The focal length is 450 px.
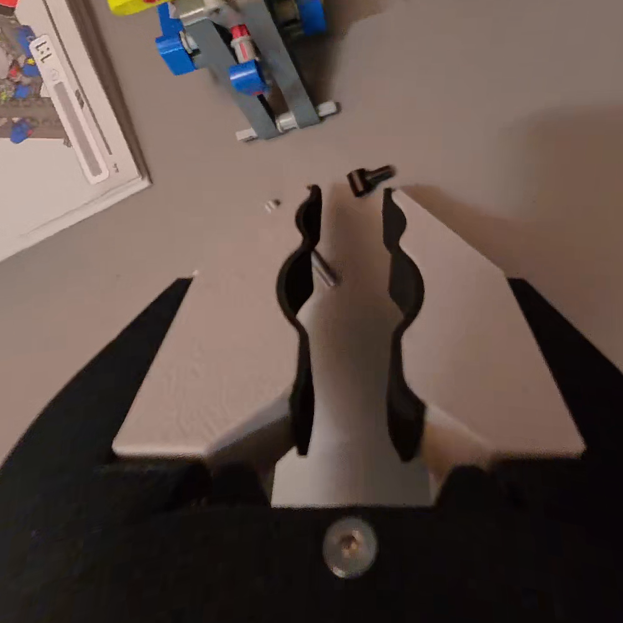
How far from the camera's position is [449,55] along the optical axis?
14.5 cm

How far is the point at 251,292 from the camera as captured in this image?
0.308ft

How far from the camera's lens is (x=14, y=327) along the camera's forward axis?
0.200 metres

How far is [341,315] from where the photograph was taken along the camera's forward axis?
0.164 metres

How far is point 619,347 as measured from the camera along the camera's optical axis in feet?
0.459

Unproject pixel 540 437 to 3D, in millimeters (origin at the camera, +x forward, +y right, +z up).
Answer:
(66, 34, -18)

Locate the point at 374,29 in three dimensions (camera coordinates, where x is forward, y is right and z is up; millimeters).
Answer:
(151, 24, 106)

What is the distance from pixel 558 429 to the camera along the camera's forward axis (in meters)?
0.067

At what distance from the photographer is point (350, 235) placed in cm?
16.1

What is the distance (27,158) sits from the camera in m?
0.186

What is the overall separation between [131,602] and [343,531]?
0.074 ft

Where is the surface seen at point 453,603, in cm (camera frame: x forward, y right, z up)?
(5.0, 1.5, -2.9)

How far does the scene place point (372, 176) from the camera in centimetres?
15.1

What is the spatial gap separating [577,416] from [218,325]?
6.3 cm

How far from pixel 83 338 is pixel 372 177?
132mm
